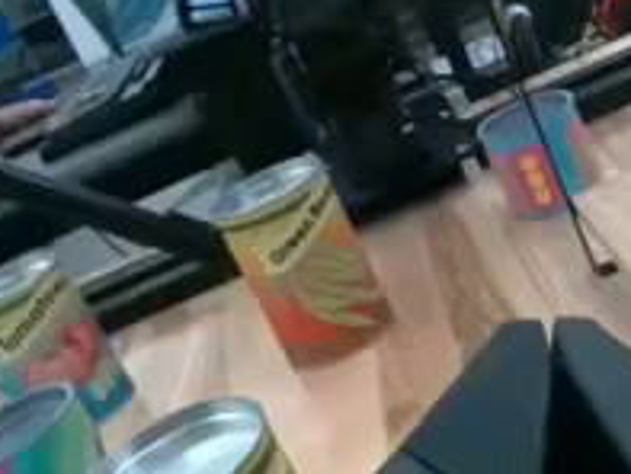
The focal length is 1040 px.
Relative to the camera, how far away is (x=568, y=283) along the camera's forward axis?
21.76 inches

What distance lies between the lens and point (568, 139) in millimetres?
631

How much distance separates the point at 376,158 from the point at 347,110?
4.2 cm

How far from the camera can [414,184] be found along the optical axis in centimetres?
77.5

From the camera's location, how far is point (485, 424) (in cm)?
7.8

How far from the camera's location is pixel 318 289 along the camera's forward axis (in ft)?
1.924

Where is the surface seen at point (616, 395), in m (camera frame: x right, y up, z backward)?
(0.024, -0.013, -0.082)

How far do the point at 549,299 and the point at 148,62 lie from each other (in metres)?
0.790

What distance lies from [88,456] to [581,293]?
0.254 metres

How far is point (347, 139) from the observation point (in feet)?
2.501

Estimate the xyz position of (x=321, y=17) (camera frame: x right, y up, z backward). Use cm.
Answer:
(0.5, 12.0, -56.5)

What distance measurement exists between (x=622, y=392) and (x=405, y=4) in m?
0.512

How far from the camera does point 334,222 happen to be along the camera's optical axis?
58.7 cm

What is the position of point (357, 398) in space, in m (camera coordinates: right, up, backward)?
(0.024, -0.083, -0.544)

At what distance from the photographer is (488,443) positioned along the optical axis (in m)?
0.074

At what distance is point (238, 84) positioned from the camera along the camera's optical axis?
111.4 cm
